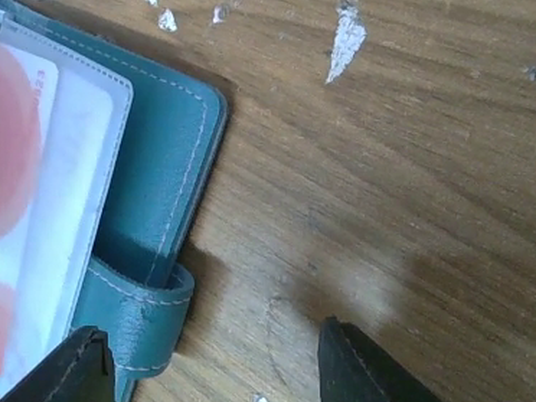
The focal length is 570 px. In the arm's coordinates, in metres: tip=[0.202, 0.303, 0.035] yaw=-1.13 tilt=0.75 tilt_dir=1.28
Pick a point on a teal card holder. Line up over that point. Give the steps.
Teal card holder: at (136, 291)
Going straight down, the gripper lands at: (286, 324)
Offset right in the image ≈ -0.027 m
Offset up in the image ≈ 0.006 m
Image right, in the arm's axes = (cos(yaw), sin(yaw)) = (cos(-1.13), sin(-1.13)) = (0.427, -0.904)
Image up, in the arm's axes = (-sin(yaw), cos(yaw)) = (0.904, 0.427)
Move = offset right * image right + offset up * image up = -0.027 * (0.427, -0.904) + 0.006 * (0.904, 0.427) = (-0.006, 0.027) m
Target = tip + move = (0.202, 0.303) + (-0.006, 0.027) = (0.196, 0.330) m
Distance to move = sqrt((-0.006)^2 + 0.027^2) = 0.028 m
Already lined up (within 0.02 m)? 0.028 >= 0.02, so no
